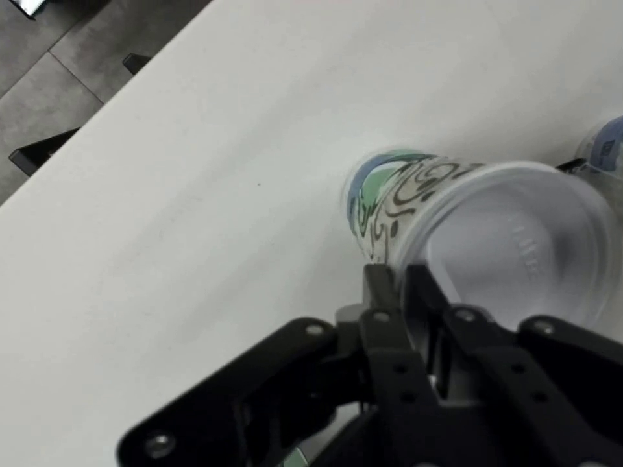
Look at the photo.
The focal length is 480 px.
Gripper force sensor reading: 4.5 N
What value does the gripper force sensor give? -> The gripper force sensor reads 4.5 N.
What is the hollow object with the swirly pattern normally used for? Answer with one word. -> Drinking
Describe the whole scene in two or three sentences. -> A cup with a white inside and a swirly pattern on its outside is on a white table, with a black gripper at its rim. Part of another item with some blue on it shows at the right edge. Grey floor tiles are visible past the table in the top left corner.
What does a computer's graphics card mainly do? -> Renders images for display
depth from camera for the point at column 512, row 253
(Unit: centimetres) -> 18.9 cm
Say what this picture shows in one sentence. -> A black gripper has its fingers at the rim of a patterned cup on a white table.
